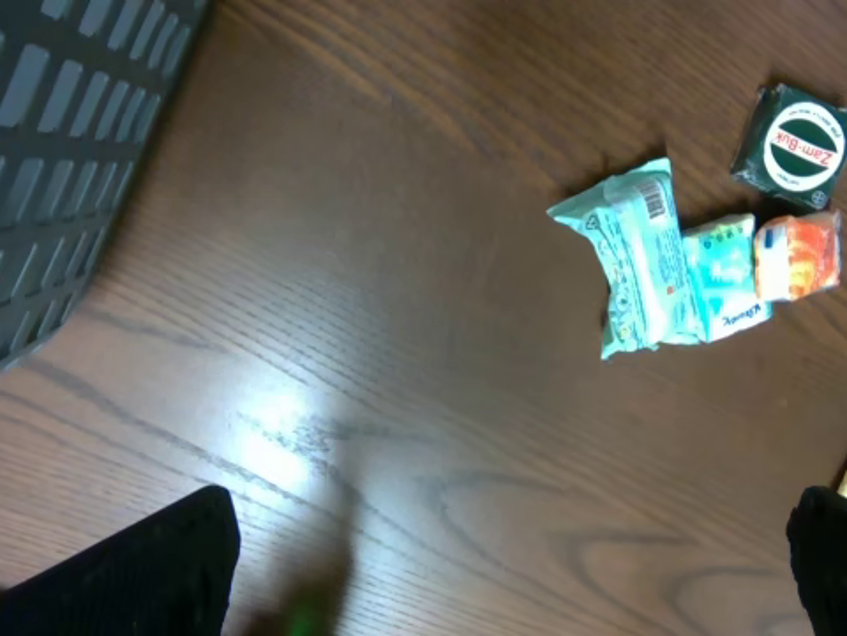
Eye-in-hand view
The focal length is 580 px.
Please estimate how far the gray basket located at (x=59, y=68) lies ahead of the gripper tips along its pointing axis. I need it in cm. 14.8 centimetres.
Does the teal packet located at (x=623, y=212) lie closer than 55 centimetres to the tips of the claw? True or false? True.
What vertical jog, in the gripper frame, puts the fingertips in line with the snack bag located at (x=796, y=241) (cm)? 4.0 centimetres down.
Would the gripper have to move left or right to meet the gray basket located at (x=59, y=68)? Left.
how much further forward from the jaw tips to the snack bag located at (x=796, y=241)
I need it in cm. 26.8 centimetres.
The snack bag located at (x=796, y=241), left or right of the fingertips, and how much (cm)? 17.8 centimetres right.
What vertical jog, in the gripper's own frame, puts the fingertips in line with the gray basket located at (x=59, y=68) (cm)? 6.4 centimetres up.
